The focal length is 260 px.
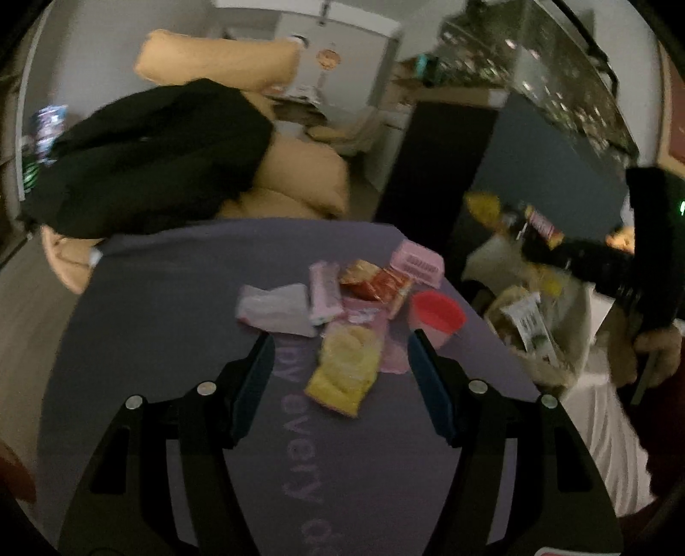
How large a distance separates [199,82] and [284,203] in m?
0.511

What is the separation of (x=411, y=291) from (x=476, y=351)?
125mm

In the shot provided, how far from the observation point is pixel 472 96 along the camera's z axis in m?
0.450

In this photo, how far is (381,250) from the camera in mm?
435

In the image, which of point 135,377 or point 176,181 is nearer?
point 135,377

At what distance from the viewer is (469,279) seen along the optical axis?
1.995 feet

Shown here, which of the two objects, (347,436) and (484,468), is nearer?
(484,468)

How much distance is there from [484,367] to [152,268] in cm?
42.7

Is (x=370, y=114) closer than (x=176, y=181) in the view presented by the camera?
No

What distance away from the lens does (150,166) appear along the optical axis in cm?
33.7

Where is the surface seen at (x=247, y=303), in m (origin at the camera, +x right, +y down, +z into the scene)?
(-0.097, 0.031, 0.262)

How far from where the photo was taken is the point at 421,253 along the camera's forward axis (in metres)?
0.380

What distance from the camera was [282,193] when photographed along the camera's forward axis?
0.590 meters

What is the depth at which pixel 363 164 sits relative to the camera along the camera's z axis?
2.976 meters

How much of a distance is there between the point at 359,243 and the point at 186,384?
33.9 centimetres

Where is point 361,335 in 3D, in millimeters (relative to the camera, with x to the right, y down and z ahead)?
(21, 60, 251)

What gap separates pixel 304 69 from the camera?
314.7cm
